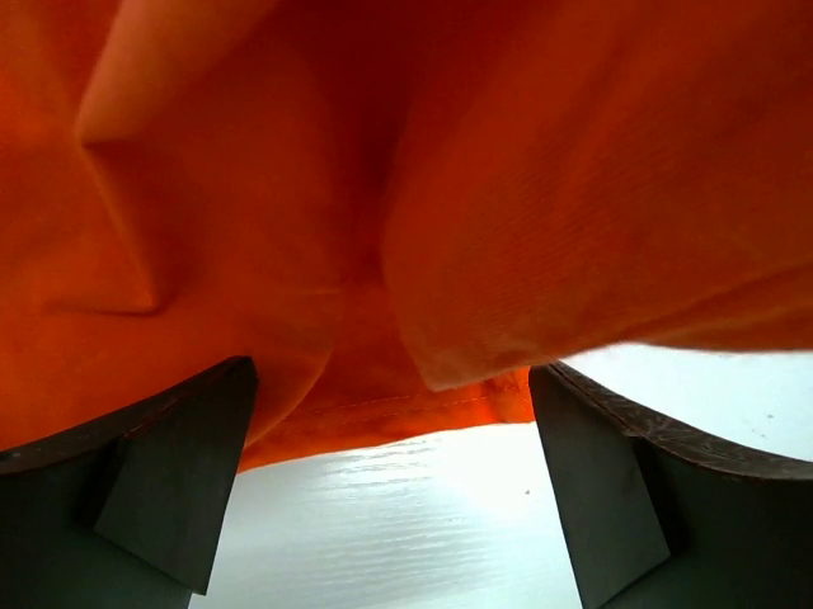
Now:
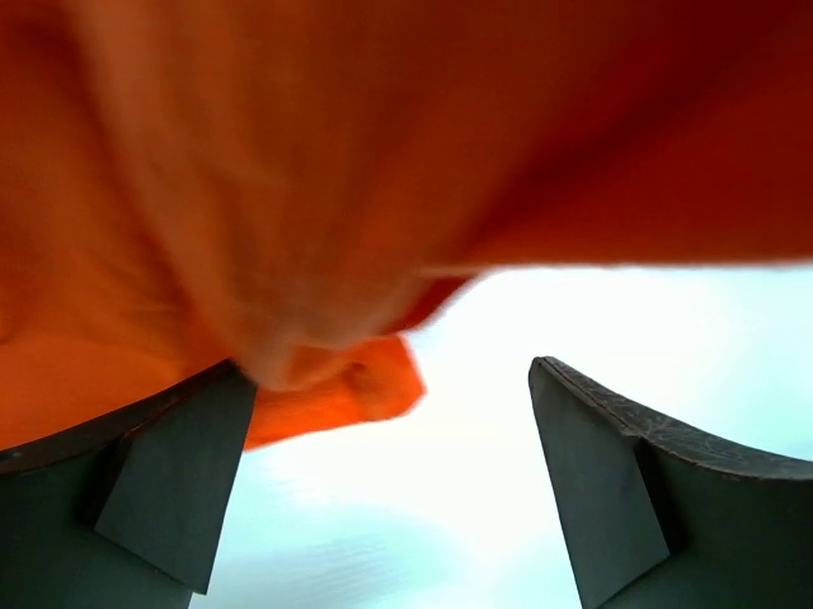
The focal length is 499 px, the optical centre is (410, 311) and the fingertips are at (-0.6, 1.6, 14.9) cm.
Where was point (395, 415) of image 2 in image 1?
[530, 418]
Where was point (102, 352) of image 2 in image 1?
[248, 333]
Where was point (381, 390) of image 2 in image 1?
[519, 393]
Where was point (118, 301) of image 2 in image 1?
[285, 282]
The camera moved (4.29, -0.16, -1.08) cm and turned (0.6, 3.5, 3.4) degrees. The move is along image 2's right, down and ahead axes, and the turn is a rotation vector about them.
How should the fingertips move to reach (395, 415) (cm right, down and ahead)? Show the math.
Same point in image 1: (530, 418)
Lens distortion: small
Without the rotation = (530, 418) rotated by (-0.6, -3.5, -3.4) degrees = (505, 416)
Parallax in x = 505 − 395 = 110 px
Pixels from centre = 505 − 410 = 95 px
Depth = (focal length × move right − pixels from centre × move ahead) / parallax = (499 × 4.29 − 95 × (-1.08)) / 110 = (2140.71 − (-102.6)) / 110 = 2243.31 / 110 = 20.4 cm
Right of the camera = (x − centre x) × depth / focal length = (395 − 410) × 20.4 / 499 = -0.6 cm
Down from the camera = (y − centre y) × depth / focal length = (415 − 311) × 20.4 / 499 = 4.3 cm
Offset = (right, down, depth) − fingertips = (-0.6, 4.3, 20.4) − (-0.6, 1.6, 14.9) = (0.0, 2.7, 5.5) cm
Between the fingers? no
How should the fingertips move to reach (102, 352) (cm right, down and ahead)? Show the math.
Same point in image 1: (248, 333)
Lens distortion: small
Without the rotation = (248, 333) rotated by (-0.6, -3.5, -3.4) degrees = (215, 349)
Parallax in x = 215 − 102 = 113 px
Pixels from centre = 215 − 410 = -195 px
Depth = (focal length × move right − pixels from centre × move ahead) / parallax = (499 × 4.29 − (-195) × (-1.08)) / 113 = (2140.71 − 210.6) / 113 = 1930.11 / 113 = 17.1 cm
Right of the camera = (x − centre x) × depth / focal length = (102 − 410) × 17.1 / 499 = -10.6 cm
Down from the camera = (y − centre y) × depth / focal length = (352 − 311) × 17.1 / 499 = 1.4 cm
Offset = (right, down, depth) − fingertips = (-10.6, 1.4, 17.1) − (-0.6, 1.6, 14.9) = (-10.0, -0.2, 2.2) cm
Between the fingers? no
